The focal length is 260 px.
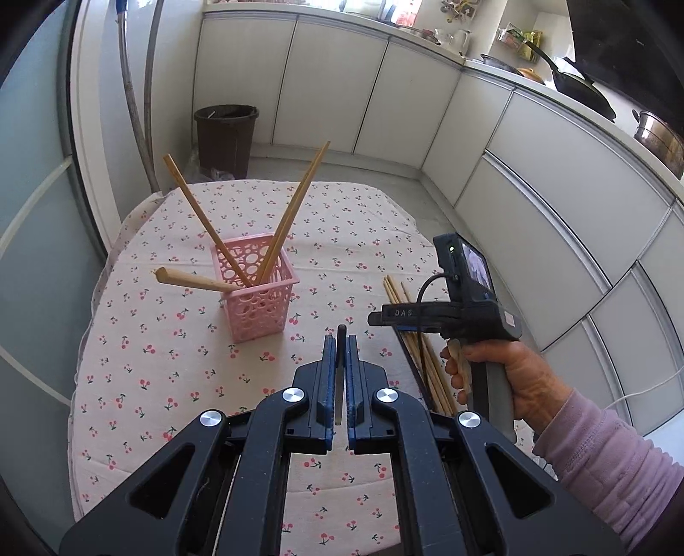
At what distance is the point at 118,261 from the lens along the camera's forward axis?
313 millimetres

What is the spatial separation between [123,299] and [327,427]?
36.9 cm

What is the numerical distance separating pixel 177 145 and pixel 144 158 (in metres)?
0.540

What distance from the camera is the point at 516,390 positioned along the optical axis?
195 millimetres

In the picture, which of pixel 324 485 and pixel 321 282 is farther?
pixel 321 282

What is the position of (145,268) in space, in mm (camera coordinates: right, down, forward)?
(-303, -17, 322)

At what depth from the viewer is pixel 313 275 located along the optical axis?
399 millimetres

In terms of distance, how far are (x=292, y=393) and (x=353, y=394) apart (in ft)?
0.068

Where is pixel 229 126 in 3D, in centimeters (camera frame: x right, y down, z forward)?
(-39.7, -54.0, 75.4)

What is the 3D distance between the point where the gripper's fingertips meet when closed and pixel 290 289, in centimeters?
14.5

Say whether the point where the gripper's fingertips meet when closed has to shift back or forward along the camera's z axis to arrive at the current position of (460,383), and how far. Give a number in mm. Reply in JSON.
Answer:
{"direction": "forward", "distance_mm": 99}

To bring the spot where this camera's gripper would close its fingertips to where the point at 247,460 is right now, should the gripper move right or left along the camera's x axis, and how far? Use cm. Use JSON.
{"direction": "left", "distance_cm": 2.3}

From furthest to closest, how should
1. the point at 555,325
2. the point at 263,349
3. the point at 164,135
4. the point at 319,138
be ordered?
the point at 319,138, the point at 164,135, the point at 555,325, the point at 263,349

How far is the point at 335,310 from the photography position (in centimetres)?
36.7

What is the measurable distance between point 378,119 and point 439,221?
0.578 m

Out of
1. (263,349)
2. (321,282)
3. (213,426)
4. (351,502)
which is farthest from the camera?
(321,282)

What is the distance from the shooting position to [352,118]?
107.7cm

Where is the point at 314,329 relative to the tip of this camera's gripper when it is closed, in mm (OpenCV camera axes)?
(-36, 30, 207)

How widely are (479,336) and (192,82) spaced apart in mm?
1297

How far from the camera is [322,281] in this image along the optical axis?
0.395m

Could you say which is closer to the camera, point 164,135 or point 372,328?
point 372,328

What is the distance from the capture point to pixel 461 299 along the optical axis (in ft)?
0.757

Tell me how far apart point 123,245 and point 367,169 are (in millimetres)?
1234

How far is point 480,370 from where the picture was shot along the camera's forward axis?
0.212m

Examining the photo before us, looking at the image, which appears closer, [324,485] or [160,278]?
[160,278]

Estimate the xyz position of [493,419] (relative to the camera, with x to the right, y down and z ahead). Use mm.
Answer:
(133, 123, 180)

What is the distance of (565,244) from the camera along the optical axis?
57.3cm
